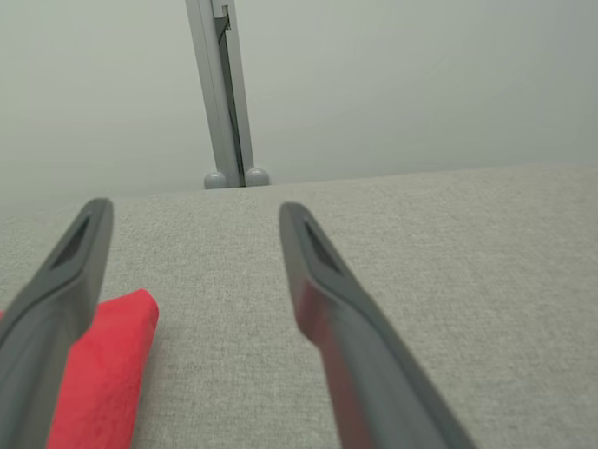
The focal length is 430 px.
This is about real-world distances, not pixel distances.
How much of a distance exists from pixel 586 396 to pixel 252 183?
0.55m

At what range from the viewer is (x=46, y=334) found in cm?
6.4

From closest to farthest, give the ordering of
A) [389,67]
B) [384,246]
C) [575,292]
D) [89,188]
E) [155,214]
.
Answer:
[575,292], [384,246], [155,214], [389,67], [89,188]

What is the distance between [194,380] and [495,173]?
32.2 centimetres

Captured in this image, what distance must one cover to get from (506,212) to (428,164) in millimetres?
362

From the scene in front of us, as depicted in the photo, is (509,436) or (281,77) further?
(281,77)

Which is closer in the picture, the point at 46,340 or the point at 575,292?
the point at 46,340

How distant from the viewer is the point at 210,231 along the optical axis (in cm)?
34.2

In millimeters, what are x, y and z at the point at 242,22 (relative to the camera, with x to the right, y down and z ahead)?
(-76, -285, 573)

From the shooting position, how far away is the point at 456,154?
0.69m

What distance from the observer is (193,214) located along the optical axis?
14.58 inches

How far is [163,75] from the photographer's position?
605mm

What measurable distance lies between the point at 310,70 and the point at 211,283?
42.9 centimetres

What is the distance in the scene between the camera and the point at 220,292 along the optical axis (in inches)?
10.87

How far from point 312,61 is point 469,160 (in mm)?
282

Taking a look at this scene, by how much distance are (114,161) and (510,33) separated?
0.61 m

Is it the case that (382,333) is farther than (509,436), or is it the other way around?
(509,436)

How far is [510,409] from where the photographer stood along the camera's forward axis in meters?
0.22

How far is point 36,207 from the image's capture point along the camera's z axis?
410 millimetres

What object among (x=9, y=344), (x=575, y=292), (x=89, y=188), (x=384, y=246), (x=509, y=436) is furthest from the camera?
(x=89, y=188)

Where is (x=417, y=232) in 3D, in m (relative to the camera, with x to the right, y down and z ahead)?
(0.083, 0.004, 0.331)

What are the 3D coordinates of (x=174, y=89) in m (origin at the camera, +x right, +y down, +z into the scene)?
(-0.190, -0.210, 0.618)

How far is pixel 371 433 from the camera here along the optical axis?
64 mm
